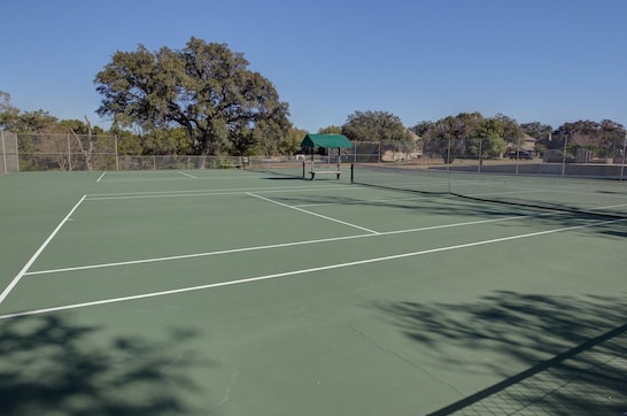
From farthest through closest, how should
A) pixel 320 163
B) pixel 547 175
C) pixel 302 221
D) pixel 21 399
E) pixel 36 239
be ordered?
pixel 320 163 → pixel 547 175 → pixel 302 221 → pixel 36 239 → pixel 21 399

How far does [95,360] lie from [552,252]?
7.63 meters

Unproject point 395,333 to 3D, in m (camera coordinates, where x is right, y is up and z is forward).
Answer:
(0.86, -1.32, 4.20)

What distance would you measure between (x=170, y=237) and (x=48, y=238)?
2502mm

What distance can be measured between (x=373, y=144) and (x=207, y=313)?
39.3 metres

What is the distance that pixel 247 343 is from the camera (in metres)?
3.99

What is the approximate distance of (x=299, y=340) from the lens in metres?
4.04

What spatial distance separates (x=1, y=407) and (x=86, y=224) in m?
7.89

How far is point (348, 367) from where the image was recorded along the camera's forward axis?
356 centimetres

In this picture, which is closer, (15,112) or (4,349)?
(4,349)

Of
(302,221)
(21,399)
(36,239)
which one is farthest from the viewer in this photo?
(302,221)

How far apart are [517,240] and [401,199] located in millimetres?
7170

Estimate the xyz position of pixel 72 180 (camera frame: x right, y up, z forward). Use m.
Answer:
(-14.59, 1.65, 24.03)

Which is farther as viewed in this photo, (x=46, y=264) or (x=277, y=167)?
(x=277, y=167)

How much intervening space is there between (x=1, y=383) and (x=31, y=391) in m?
0.34

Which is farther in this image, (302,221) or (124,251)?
(302,221)

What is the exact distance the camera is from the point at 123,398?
3065 mm

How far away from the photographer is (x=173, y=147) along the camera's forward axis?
147ft

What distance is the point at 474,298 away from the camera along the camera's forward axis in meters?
5.19

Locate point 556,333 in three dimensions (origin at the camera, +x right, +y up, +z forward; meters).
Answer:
(2.55, -1.32, 4.22)

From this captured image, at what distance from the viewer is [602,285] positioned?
5.76 metres

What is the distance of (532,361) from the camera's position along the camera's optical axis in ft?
12.0

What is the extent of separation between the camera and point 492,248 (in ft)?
25.6
